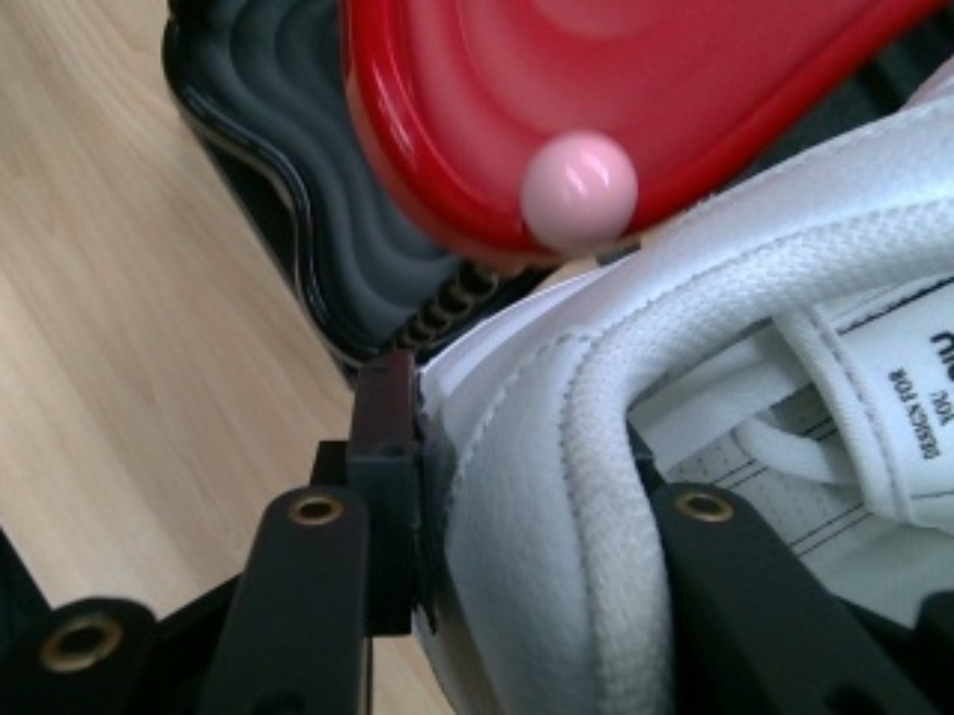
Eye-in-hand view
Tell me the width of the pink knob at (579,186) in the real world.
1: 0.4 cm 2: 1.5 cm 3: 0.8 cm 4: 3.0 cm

4: 3.0 cm

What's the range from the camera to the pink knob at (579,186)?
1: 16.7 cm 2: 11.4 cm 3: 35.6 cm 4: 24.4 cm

1: 16.7 cm

